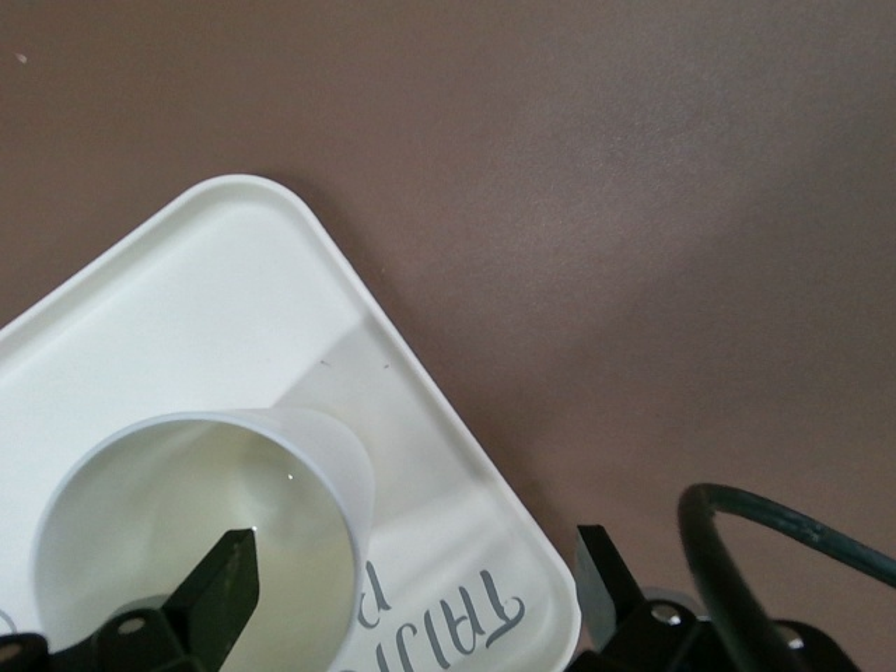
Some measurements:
If someone said the camera shows the white cup on the gripper's left, would you disagree or agree? Agree
To remove the white cup from the shot by discarding one half, left or right, which half goes? Left
